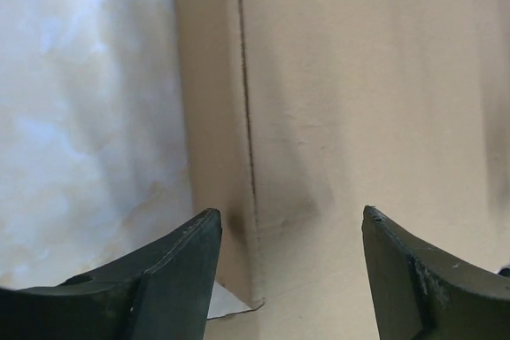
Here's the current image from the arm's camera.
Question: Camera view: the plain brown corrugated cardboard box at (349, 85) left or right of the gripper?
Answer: From what I can see, right.

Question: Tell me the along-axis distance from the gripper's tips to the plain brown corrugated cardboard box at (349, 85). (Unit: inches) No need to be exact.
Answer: About 2in, forward only.

